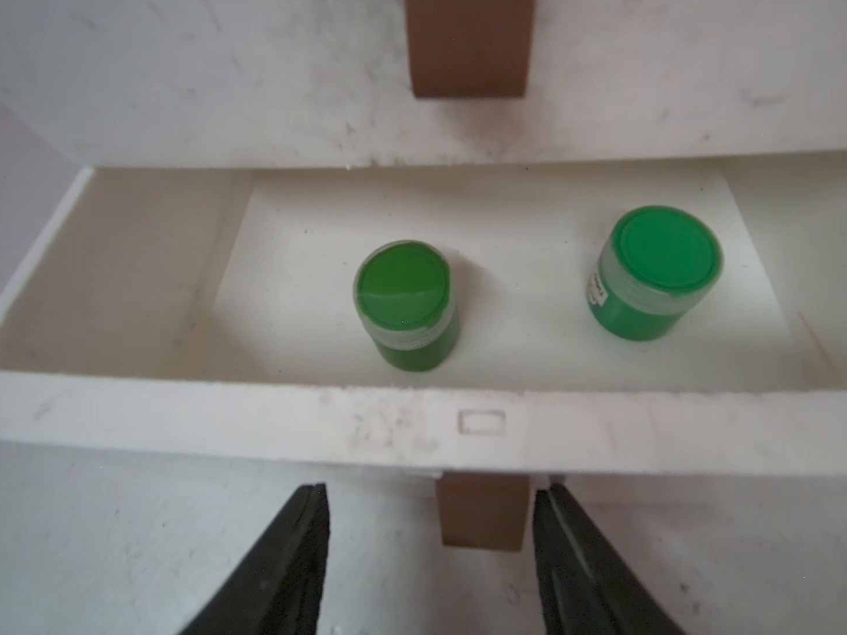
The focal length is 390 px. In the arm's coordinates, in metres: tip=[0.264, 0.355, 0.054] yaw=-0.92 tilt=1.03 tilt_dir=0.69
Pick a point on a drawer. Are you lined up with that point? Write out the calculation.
Drawer: pixel (202, 414)
Spot straight below the gripper: (443, 509)
Gap right in the picture ≈ -0.049 m
Gap up in the picture ≈ 0.015 m
Picture right, in the arm's axes = (cos(yaw), sin(yaw)) = (cos(-0.92), sin(-0.92)) = (0.606, -0.796)
Picture up, in the arm's axes = (-sin(yaw), cos(yaw)) = (0.796, 0.606)
Move = gap right × picture right + gap up × picture up = -0.049 × (0.606, -0.796) + 0.015 × (0.796, 0.606) = (-0.018, 0.048) m
Goal = tip + move = (0.264, 0.355) + (-0.018, 0.048) = (0.246, 0.403) m
Distance to move = √((-0.018)² + 0.048²) = 0.051 m
Lined up (within 0.02 m)? 0.051 ≥ 0.02, so no
